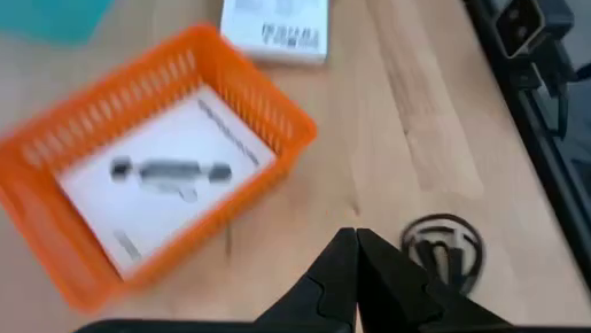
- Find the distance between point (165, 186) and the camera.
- roughly 23.8 cm
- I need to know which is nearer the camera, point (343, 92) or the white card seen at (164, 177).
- the white card seen at (164, 177)
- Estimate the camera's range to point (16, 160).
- roughly 21.1 cm
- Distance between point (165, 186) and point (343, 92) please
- roughly 15.2 cm
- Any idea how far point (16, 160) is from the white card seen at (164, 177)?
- roughly 7.8 cm
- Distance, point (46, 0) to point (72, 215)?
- roughly 21.1 cm
